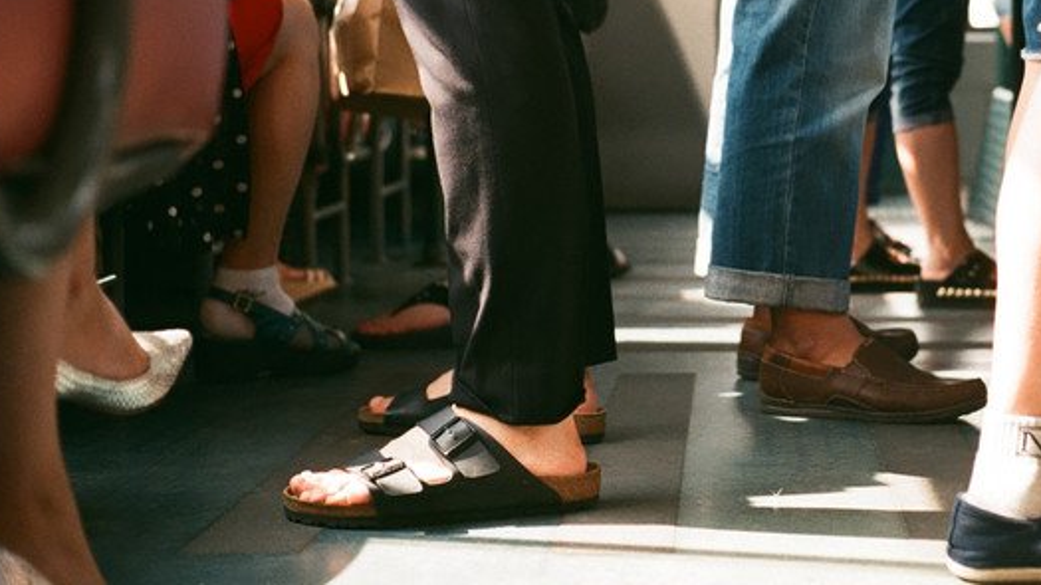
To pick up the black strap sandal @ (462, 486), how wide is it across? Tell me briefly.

The black strap sandal @ (462, 486): about 0.10 m.

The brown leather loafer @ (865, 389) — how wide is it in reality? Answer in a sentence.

It measures about 0.09 m.

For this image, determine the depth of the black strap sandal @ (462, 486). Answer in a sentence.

It's roughly 2.43 m from the lens.

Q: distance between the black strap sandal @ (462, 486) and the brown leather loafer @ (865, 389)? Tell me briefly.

Roughly 0.61 m.

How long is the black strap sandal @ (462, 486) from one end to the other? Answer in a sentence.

I make the black strap sandal @ (462, 486) about 0.30 m.

